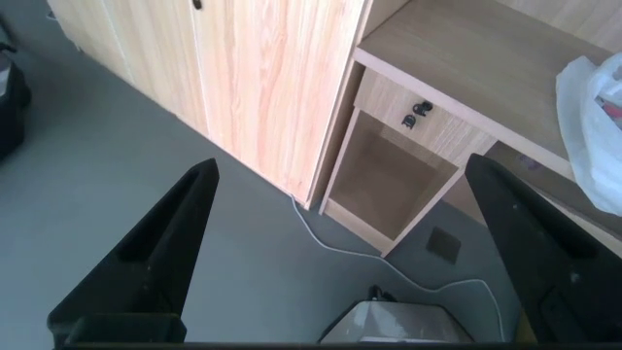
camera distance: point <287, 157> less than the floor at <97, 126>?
Yes

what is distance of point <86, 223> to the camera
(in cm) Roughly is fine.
Estimated at 103 cm.

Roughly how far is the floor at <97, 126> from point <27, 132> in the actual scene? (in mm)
It's about 233 mm.

